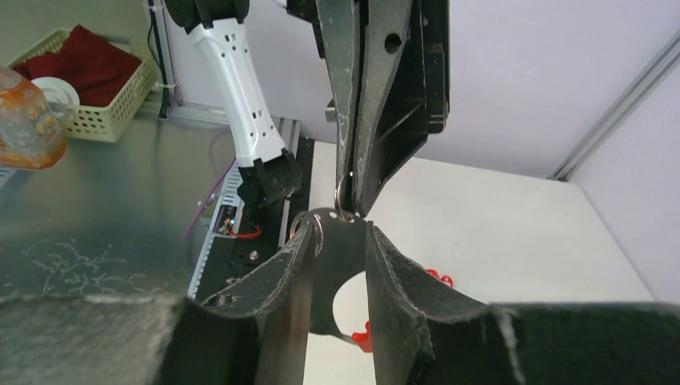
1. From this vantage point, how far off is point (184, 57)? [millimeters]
~714mm
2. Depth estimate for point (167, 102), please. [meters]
~0.753m
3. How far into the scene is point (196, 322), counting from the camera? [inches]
~1.4in
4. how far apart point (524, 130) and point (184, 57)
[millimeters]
~806mm
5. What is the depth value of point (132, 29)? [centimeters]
~76.0cm
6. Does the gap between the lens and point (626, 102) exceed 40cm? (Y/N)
Y
